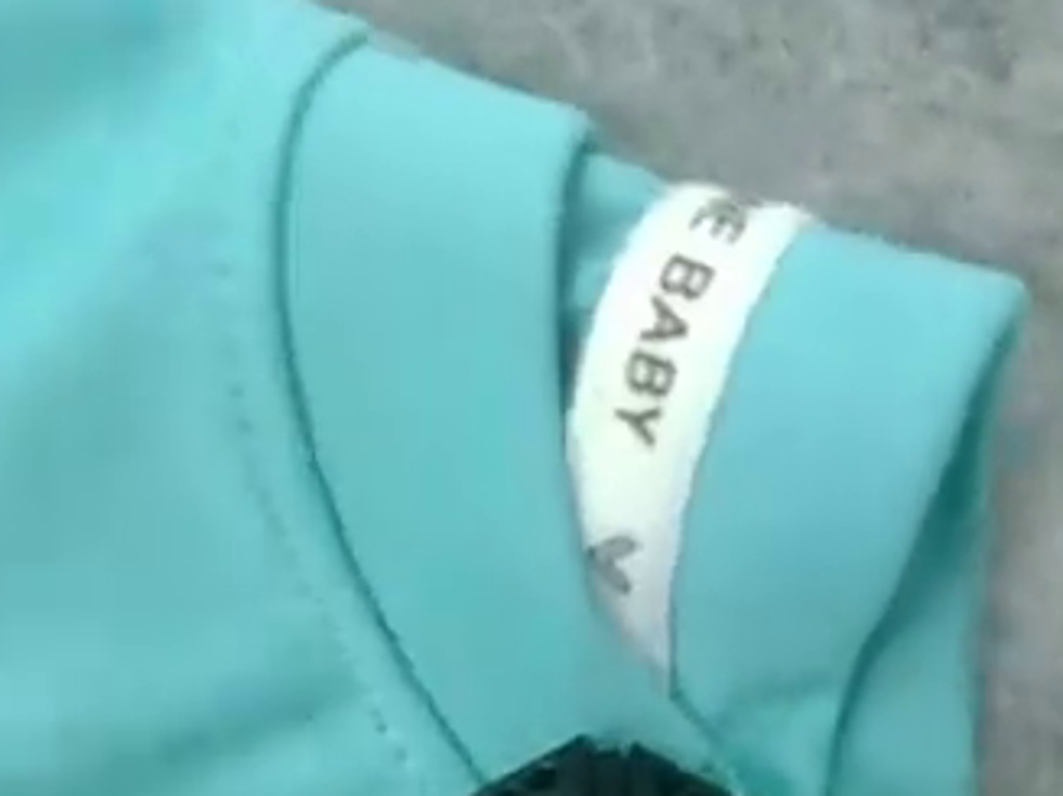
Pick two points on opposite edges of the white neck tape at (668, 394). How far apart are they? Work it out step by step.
Real span ≈ 3.3 cm
Opposite edges: (605, 590), (720, 193)
Span in pixels = √((720 - 605)² + (590 - 193)²) = 413 px
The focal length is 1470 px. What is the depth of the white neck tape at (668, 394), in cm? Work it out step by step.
Depth = focal length × real span / span in pixels = 1470 × 3.3 / 413 = 11.7 cm
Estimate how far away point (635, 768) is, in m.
0.12
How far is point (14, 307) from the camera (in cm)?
11.6
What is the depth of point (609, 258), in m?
0.12
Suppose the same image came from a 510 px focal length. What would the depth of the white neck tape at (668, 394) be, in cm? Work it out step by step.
Depth = focal length × real span / span in pixels = 510 × 3.3 / 413 = 4.1 cm
